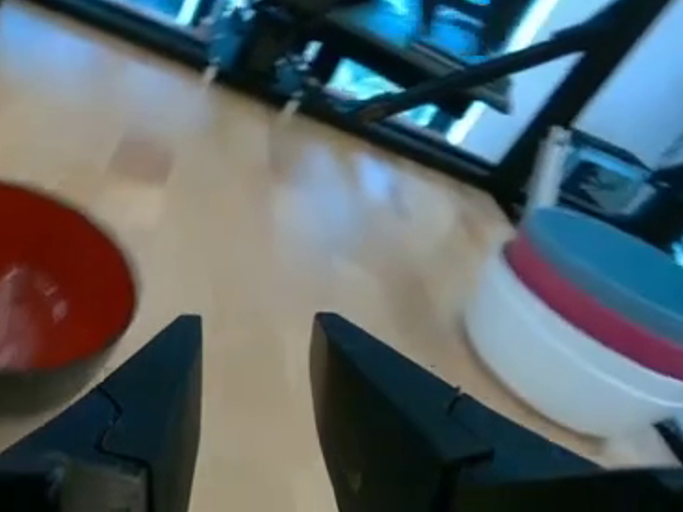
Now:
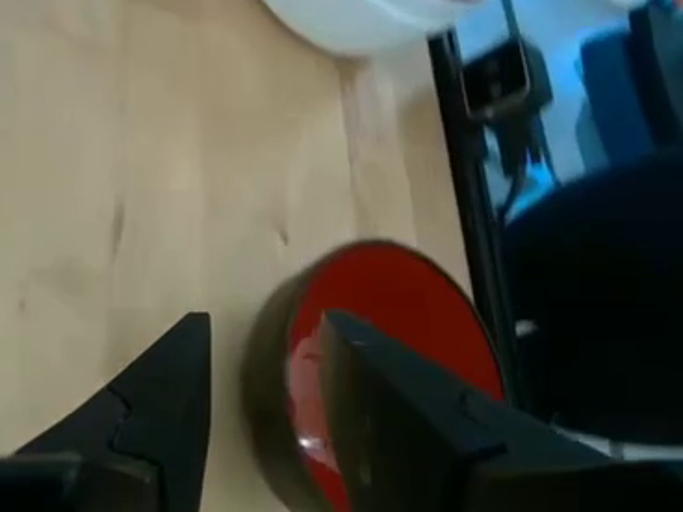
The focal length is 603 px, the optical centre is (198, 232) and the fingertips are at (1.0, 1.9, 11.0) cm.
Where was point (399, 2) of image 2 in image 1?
[637, 383]
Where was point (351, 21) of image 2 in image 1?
[594, 402]
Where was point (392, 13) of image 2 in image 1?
[632, 393]
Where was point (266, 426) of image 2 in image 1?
out of view
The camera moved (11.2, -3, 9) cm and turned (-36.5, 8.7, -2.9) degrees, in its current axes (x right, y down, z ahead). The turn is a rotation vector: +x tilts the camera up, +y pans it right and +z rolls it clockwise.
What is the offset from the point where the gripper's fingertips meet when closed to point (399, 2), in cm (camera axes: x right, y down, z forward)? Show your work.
Match in image 1: (637, 383)
Lens distortion: small
Without the rotation = (637, 383) rotated by (36.5, -8.7, 2.9) degrees = (524, 6)
Shift in x = 524 - 399 = 125 px
Pixels from centre = 524 - 198 = 326 px
Depth = (focal length * move right - pixels from centre * move ahead) / shift = (603 * 11.2 - 326 * 9) / 125 = (6753.6 - 2934) / 125 = 3819.6 / 125 = 30.6 cm
Right of the camera = (x - centre x) * depth / focal length = (399 - 198) * 30.6 / 603 = 10.2 cm
Down from the camera = (y - centre y) * depth / focal length = (2 - 232) * 30.6 / 603 = -11.7 cm
Offset = (right, down, depth) - fingertips = (10.2, -11.7, 30.6) - (1.0, 1.9, 11.0) = (9.2, -13.6, 19.6) cm
Is that point where the fingertips would close? no
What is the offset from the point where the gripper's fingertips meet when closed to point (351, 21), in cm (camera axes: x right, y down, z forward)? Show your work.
Match in image 1: (594, 402)
Lens distortion: small
Without the rotation = (594, 402) rotated by (36.5, -8.7, 2.9) degrees = (480, 22)
Shift in x = 480 - 351 = 129 px
Pixels from centre = 480 - 198 = 282 px
Depth = (focal length * move right - pixels from centre * move ahead) / shift = (603 * 11.2 - 282 * 9) / 129 = (6753.6 - 2538) / 129 = 4215.6 / 129 = 32.7 cm
Right of the camera = (x - centre x) * depth / focal length = (351 - 198) * 32.7 / 603 = 8.3 cm
Down from the camera = (y - centre y) * depth / focal length = (21 - 232) * 32.7 / 603 = -11.4 cm
Offset = (right, down, depth) - fingertips = (8.3, -11.4, 32.7) - (1.0, 1.9, 11.0) = (7.3, -13.3, 21.7) cm
Is that point where the fingertips would close? no
